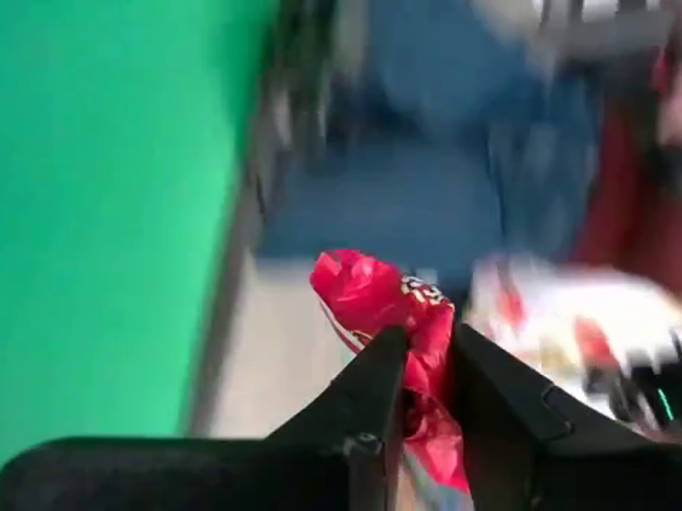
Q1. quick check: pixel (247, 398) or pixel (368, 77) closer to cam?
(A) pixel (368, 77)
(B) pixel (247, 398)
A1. B

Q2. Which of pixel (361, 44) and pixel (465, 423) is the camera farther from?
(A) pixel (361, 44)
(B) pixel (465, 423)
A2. A

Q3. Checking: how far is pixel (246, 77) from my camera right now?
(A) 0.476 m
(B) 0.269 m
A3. B

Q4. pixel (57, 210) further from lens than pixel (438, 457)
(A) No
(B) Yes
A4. B

